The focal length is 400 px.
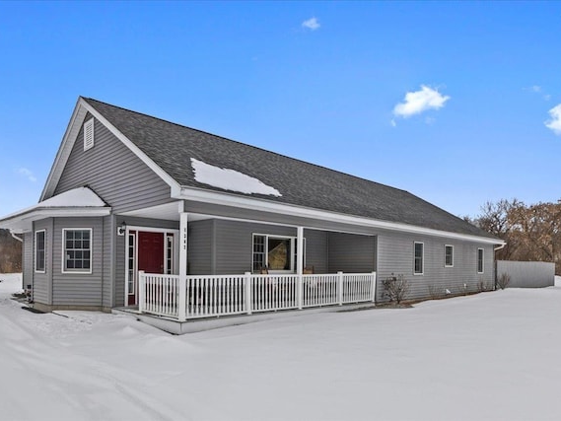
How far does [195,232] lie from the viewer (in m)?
12.1

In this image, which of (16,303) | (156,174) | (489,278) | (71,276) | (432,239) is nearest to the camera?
(156,174)

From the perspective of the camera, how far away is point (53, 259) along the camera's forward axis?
11513 millimetres

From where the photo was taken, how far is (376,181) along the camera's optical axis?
22.7 m

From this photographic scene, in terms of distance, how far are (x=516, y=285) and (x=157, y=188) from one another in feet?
78.6

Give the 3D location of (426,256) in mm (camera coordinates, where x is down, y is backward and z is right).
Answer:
(1963, -17071, 6180)

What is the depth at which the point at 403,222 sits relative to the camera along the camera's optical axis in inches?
589

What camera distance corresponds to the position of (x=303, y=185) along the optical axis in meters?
13.5

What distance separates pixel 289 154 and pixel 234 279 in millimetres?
9862

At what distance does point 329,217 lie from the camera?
12.1m

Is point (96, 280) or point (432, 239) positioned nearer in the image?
point (96, 280)

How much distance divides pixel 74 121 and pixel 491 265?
72.2 ft

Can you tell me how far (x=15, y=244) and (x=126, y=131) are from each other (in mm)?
31626

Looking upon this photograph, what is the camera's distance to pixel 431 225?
1706 cm

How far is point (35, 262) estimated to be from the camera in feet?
41.6

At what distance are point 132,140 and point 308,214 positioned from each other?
199 inches

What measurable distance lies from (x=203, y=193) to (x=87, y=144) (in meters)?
6.05

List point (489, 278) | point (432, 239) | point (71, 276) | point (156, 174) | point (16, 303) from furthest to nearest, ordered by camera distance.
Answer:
point (489, 278)
point (432, 239)
point (16, 303)
point (71, 276)
point (156, 174)

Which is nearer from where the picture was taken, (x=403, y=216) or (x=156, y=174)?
(x=156, y=174)

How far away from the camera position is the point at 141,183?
10170 mm

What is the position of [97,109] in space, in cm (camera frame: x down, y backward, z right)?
(-287, -1133, -524)

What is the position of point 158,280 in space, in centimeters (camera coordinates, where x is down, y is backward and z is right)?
(171, -971, -298)

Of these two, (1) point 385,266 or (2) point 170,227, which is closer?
(2) point 170,227
